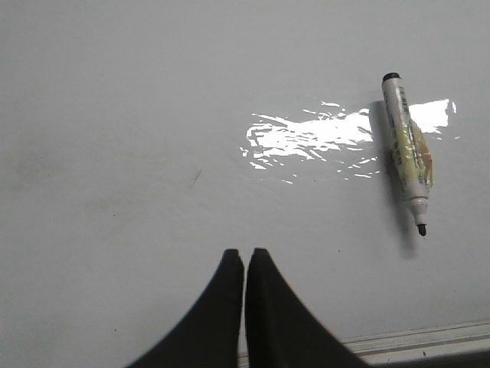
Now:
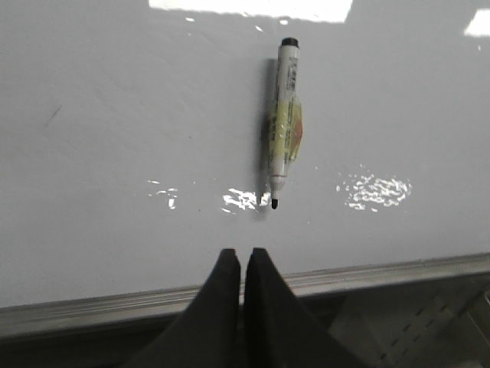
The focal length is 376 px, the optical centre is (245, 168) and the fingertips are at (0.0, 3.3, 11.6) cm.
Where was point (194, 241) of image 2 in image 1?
[340, 285]
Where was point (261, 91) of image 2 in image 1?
[376, 130]
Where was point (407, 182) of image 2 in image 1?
out of view
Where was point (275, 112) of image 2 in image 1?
[395, 137]
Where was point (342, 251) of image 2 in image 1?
out of view
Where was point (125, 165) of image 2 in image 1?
[259, 213]
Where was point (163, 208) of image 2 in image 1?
[301, 251]
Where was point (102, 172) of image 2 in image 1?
[239, 221]
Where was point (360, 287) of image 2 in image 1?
out of view
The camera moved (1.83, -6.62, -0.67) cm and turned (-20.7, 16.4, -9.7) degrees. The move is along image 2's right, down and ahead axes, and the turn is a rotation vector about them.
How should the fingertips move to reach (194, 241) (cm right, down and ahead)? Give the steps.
In image 1: (340, 285)
Lens distortion: small
With the camera's turn undone = (340, 285) rotated by (20.7, -16.4, 9.7) degrees = (220, 149)
Disparity in y = 149 - 241 = -92 px
Pixels from centre = 149 - 168 = -19 px
Depth = (focal length * move down - pixels from centre * move ahead) / disparity = (376 * (-6.62) - (-19) * (-0.67)) / (-92) = (-2489.12 - 12.73) / (-92) = -2501.85 / (-92) = 27.2 cm
Right of the camera = (x - centre x) * depth / focal length = (194 - 245) * 27.2 / 376 = -3.7 cm
Down from the camera = (y - centre y) * depth / focal length = (241 - 168) * 27.2 / 376 = 5.3 cm
From the fingertips = (right, down, depth) - fingertips = (-3.7, 5.3, 27.2) - (0.0, 3.3, 11.6) = (-3.7, 2.0, 15.6) cm
Between the fingers? no
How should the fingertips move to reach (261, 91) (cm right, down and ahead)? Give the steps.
In image 1: (376, 130)
Lens distortion: small
With the camera's turn undone = (376, 130) rotated by (20.7, -16.4, 9.7) degrees = (286, 3)
Disparity in y = 3 - 91 = -88 px
Pixels from centre = 3 - 168 = -165 px
Depth = (focal length * move down - pixels from centre * move ahead) / disparity = (376 * (-6.62) - (-165) * (-0.67)) / (-88) = (-2489.12 - 110.55) / (-88) = -2599.67 / (-88) = 29.5 cm
Right of the camera = (x - centre x) * depth / focal length = (261 - 245) * 29.5 / 376 = 1.3 cm
Down from the camera = (y - centre y) * depth / focal length = (91 - 168) * 29.5 / 376 = -6.0 cm
From the fingertips = (right, down, depth) - fingertips = (1.3, -6.0, 29.5) - (0.0, 3.3, 11.6) = (1.3, -9.3, 17.9) cm
Between the fingers? no
